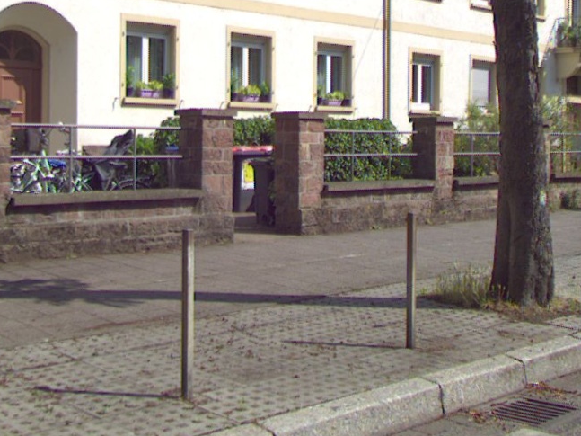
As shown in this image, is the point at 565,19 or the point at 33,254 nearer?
the point at 33,254

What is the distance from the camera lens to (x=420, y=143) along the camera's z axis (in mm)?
14249

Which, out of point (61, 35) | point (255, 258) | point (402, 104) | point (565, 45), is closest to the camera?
point (255, 258)

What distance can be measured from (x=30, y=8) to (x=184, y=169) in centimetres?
642

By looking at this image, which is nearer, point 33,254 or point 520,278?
point 520,278

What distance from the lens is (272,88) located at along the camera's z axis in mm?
19773

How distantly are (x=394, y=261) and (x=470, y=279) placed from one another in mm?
1925

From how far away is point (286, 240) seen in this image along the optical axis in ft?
36.2

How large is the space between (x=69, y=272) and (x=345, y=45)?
1433 centimetres

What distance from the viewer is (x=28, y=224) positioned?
353 inches

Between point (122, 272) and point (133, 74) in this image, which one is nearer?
point (122, 272)

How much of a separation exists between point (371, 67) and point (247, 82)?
13.2 feet

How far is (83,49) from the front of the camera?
1614 cm

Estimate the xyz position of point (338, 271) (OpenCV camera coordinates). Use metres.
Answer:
(0.46, 0.50, 9.15)

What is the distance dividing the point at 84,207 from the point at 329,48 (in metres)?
12.8

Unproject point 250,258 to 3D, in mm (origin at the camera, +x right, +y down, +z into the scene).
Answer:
(-451, 414, 9717)

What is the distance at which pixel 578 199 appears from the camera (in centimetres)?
1697

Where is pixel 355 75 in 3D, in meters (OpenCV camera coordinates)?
(1.54, -3.31, 21.68)

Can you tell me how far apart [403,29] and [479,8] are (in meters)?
3.50

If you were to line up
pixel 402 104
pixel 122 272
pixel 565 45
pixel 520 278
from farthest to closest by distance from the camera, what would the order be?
1. pixel 565 45
2. pixel 402 104
3. pixel 122 272
4. pixel 520 278

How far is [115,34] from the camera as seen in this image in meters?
16.6

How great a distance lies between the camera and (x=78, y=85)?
1612cm

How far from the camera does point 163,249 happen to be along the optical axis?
33.2ft
